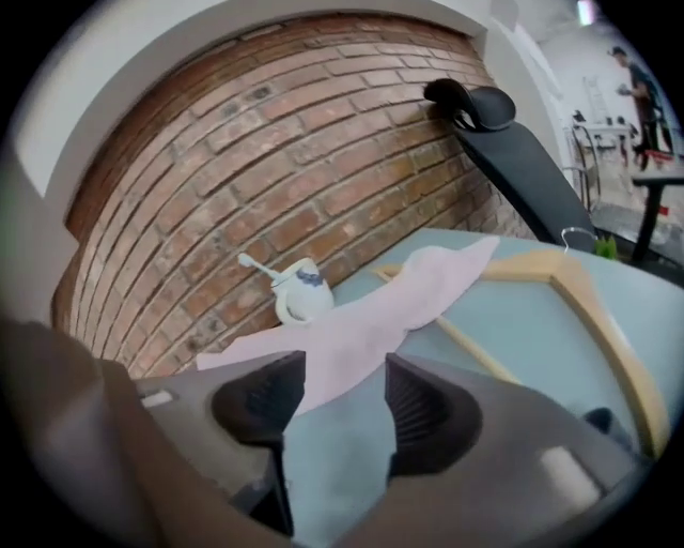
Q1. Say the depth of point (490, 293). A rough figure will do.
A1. The camera is separated from point (490, 293) by 0.12 meters.

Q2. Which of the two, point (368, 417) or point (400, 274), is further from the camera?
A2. Of point (368, 417) and point (400, 274), the more remote from the camera is point (400, 274).

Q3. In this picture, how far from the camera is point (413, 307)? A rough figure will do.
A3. From the lens, point (413, 307) is about 0.16 meters away.

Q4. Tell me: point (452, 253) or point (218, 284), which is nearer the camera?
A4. From the camera's viewpoint, the closer of point (452, 253) and point (218, 284) is point (452, 253).

